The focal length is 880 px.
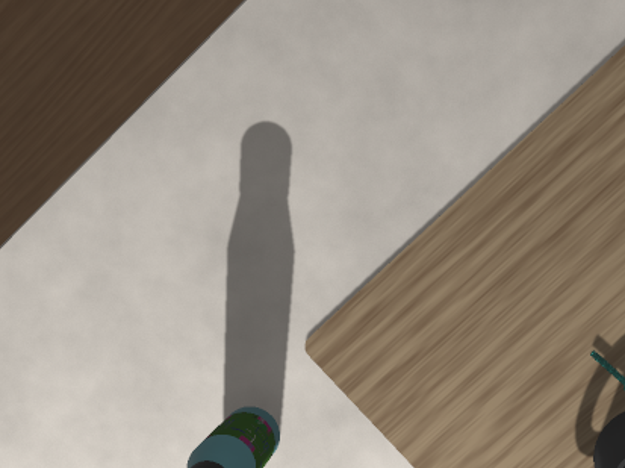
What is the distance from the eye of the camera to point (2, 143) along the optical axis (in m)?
1.366

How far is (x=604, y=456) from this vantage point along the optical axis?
1.820 ft

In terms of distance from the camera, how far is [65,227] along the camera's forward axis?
66.1 centimetres

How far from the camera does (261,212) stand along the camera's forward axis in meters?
0.631

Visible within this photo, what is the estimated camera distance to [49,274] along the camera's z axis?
2.188 feet
